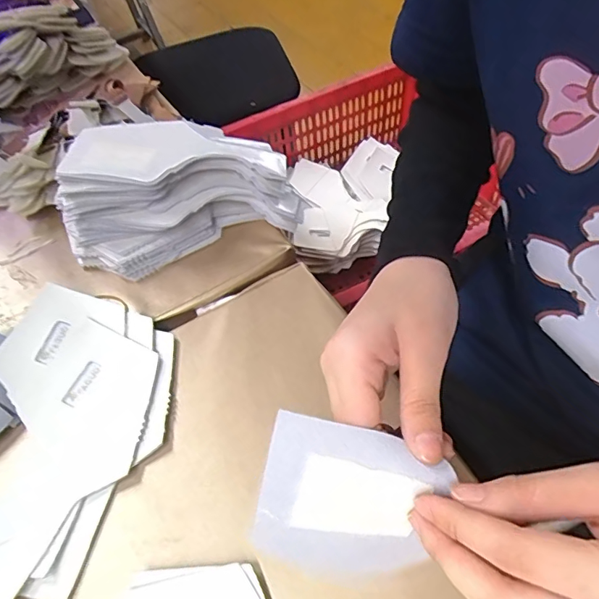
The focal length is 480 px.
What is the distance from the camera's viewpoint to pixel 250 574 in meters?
0.28

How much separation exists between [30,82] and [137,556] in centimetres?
54.3

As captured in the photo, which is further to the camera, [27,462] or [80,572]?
[27,462]

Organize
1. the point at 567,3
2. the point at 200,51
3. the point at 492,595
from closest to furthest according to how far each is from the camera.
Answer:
the point at 492,595
the point at 567,3
the point at 200,51

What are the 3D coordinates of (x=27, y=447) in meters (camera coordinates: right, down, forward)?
(-0.188, 0.102, 0.330)

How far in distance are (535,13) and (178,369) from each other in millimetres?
304

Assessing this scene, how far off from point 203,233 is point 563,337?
284mm

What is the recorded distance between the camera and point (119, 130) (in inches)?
16.13

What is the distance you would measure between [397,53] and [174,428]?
314 millimetres

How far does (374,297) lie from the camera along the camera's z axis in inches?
10.27

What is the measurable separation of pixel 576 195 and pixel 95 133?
1.192 feet

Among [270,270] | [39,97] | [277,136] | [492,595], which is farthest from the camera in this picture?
[277,136]

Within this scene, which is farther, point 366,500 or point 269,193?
point 269,193

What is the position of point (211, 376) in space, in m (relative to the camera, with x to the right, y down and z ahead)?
(-0.065, 0.056, 0.356)

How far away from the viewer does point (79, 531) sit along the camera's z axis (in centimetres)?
29.8

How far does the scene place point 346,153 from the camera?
0.96 m

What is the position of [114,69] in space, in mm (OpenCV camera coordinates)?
(-246, -305, 616)

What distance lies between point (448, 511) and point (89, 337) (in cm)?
27.8

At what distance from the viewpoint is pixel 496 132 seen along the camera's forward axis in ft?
0.92

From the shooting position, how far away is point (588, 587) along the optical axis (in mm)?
168

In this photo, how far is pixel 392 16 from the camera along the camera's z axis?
2.46 m

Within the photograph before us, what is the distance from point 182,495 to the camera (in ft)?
1.02
